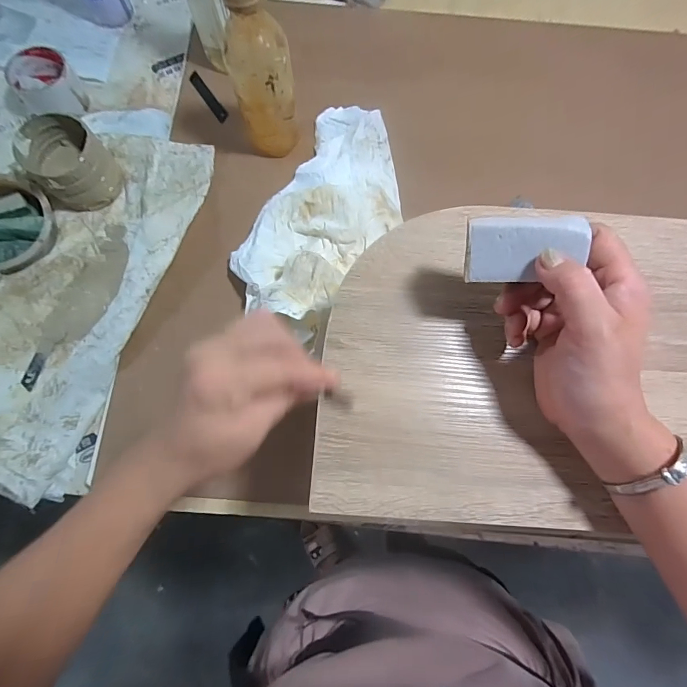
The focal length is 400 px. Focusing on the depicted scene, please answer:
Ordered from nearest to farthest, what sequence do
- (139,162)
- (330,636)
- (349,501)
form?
1. (349,501)
2. (330,636)
3. (139,162)

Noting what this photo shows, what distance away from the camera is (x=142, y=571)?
118.8 cm

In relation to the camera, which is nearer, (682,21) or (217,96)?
(217,96)

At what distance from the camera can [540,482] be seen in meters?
0.26

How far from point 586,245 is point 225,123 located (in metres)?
0.53

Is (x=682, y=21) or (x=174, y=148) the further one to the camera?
(x=682, y=21)

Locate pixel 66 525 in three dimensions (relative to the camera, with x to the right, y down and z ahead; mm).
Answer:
(-166, 110, 246)

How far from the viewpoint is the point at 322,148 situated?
55.5 centimetres

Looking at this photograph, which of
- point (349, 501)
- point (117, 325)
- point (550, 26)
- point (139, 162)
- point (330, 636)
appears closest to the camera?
point (349, 501)

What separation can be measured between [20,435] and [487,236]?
0.54m

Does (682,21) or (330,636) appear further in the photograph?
(682,21)

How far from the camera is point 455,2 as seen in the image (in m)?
0.66

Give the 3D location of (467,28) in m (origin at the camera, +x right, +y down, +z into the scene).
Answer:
(0.209, -0.527, 0.668)

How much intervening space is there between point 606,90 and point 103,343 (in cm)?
80.0

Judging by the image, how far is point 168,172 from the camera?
554 mm

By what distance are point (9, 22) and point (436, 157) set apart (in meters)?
0.72

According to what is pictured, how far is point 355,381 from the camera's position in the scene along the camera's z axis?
0.28 m

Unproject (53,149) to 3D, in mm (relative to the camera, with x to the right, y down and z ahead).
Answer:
(-375, -251, 534)

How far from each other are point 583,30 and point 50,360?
895mm

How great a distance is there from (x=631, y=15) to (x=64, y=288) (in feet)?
3.22

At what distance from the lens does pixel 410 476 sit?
0.863ft

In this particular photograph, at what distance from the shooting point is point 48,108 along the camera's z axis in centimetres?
57.6

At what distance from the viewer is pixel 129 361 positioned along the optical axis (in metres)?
0.49
